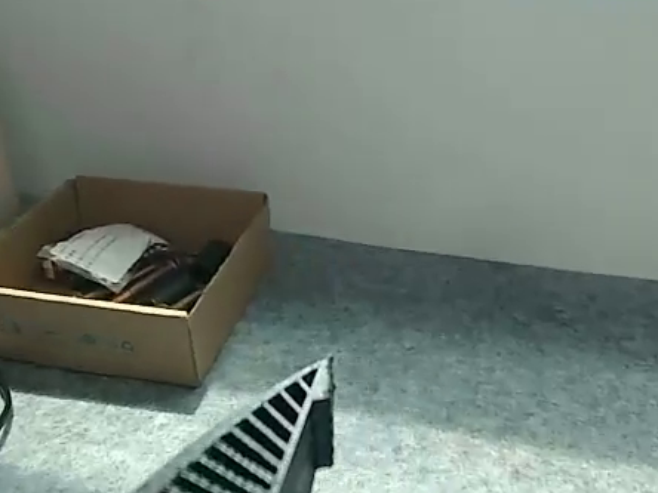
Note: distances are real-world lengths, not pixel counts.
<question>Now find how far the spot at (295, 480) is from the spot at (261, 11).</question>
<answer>My estimate is 39.4 centimetres.</answer>
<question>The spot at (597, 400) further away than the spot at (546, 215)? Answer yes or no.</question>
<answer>no</answer>
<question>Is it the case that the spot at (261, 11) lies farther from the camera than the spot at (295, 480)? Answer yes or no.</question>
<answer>yes</answer>
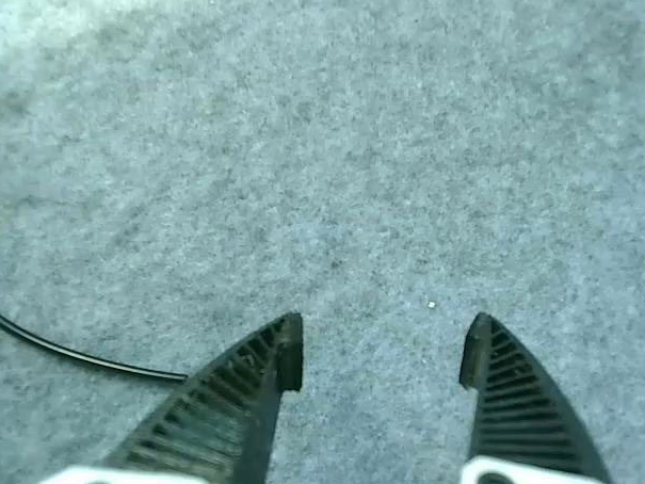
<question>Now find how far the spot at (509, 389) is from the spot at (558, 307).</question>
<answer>My estimate is 7.1 centimetres.</answer>
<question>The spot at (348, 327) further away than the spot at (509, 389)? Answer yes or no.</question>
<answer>yes</answer>
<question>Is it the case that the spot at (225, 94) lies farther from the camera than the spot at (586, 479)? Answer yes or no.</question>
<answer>yes</answer>
